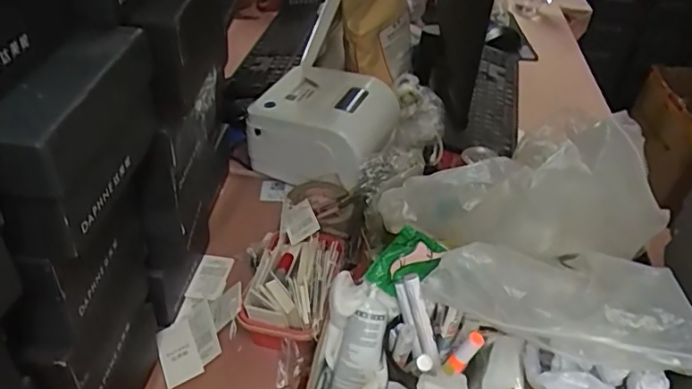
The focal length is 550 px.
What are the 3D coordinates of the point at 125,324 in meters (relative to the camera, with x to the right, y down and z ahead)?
(-0.204, 0.120, 0.512)

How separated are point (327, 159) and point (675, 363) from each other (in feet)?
1.793

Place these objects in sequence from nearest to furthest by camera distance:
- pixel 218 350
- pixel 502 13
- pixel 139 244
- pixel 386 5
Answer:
1. pixel 139 244
2. pixel 218 350
3. pixel 386 5
4. pixel 502 13

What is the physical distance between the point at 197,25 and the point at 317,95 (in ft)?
0.908

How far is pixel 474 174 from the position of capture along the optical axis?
593 mm

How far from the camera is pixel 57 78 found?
0.351 metres

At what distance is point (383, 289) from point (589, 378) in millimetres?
201

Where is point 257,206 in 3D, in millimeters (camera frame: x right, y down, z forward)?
(-136, 19, 850)

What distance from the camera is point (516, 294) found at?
18.85 inches

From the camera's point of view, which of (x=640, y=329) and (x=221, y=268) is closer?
(x=640, y=329)

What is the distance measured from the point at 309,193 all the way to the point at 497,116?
426mm

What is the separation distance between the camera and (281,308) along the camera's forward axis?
590 millimetres

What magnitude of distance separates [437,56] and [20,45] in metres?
0.842

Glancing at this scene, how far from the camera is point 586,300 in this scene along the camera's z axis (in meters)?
0.476

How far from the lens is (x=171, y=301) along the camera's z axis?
633mm

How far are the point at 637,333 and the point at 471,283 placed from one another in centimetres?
13.8

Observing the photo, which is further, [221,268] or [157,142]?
[221,268]

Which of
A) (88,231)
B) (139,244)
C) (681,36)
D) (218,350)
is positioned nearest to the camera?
(88,231)

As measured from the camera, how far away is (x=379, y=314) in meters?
0.546

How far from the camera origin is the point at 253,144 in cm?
84.0

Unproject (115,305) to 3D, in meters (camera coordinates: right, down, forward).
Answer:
(-0.203, 0.098, 0.487)

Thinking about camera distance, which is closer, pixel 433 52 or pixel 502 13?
pixel 433 52

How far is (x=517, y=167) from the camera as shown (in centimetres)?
62.4
